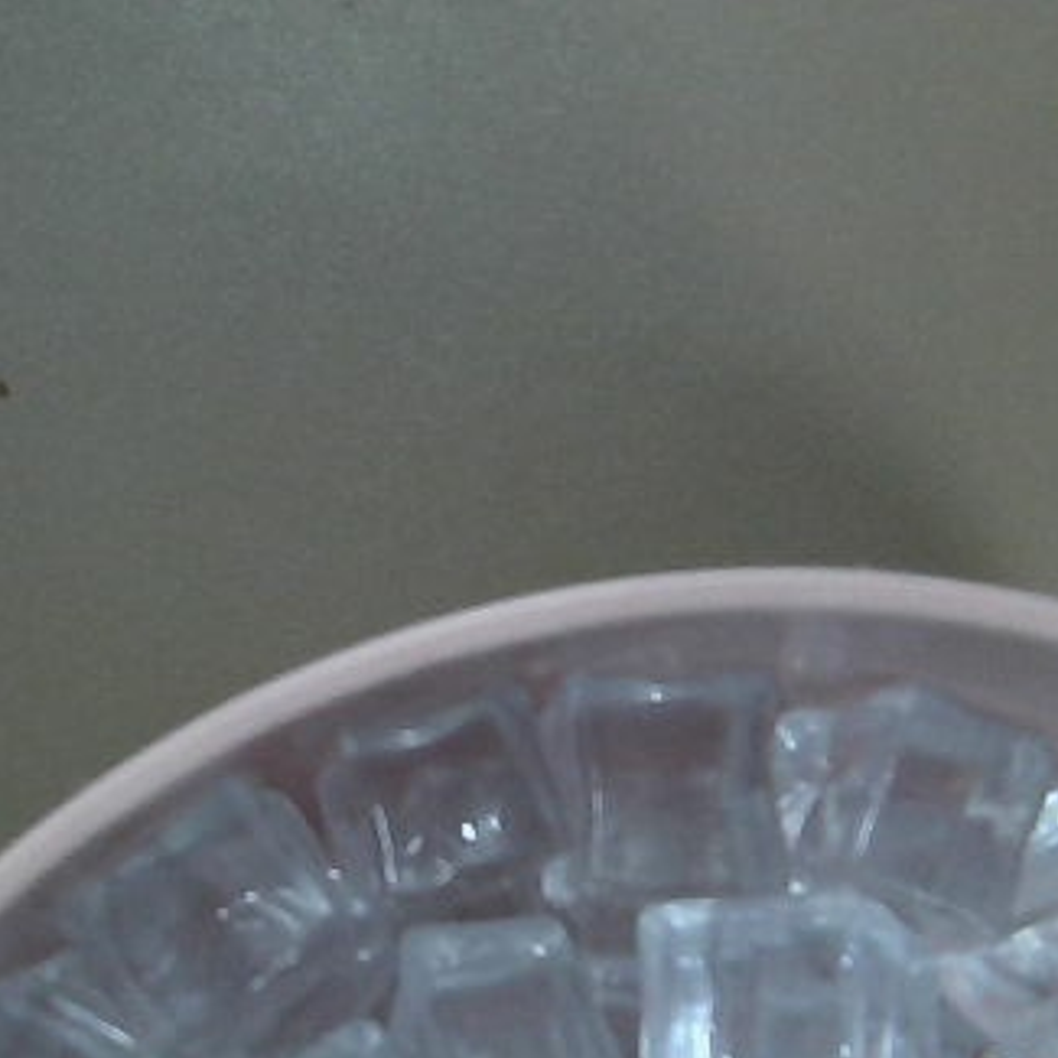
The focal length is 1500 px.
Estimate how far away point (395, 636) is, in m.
0.219
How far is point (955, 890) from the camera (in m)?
0.170
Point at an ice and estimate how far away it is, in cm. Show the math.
Location: (441, 812)
Edge pixels: (333, 842), (548, 790)
Size in pixels = sqrt((548 - 333)^2 + (842 - 790)^2) = 221 px
True size ≈ 2.6 cm
Distance = focal length * true size / size in pixels = 1500 * 2.6 / 221 = 17.6 cm
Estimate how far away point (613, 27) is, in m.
0.216
